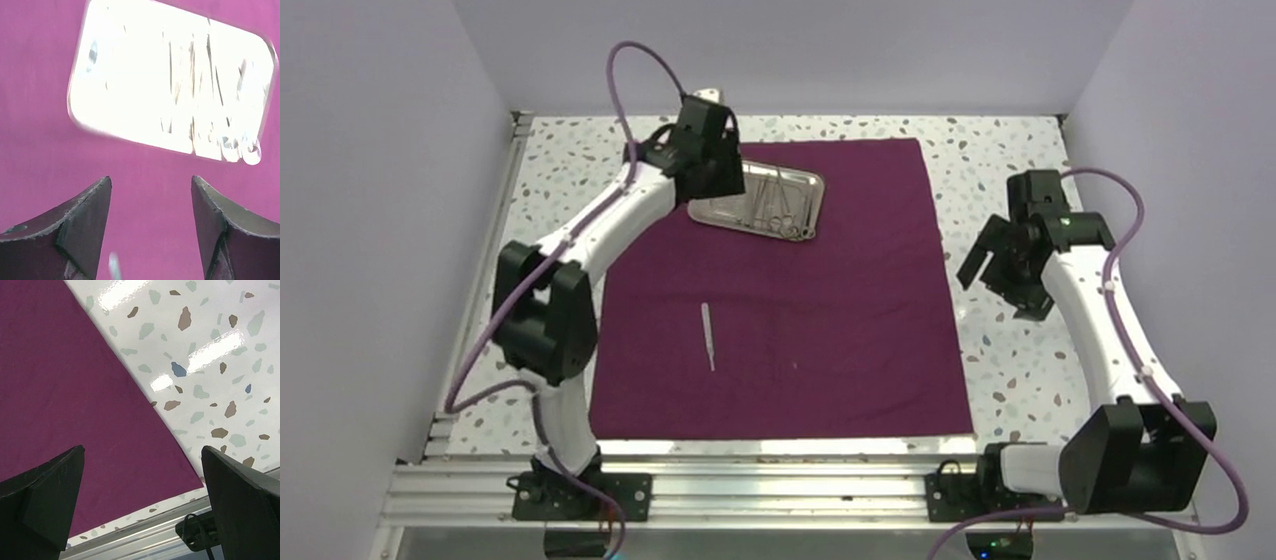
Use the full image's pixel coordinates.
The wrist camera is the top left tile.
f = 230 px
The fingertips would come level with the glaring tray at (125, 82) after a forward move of 0.16 m.
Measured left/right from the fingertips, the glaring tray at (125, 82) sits 0.04 m to the left.
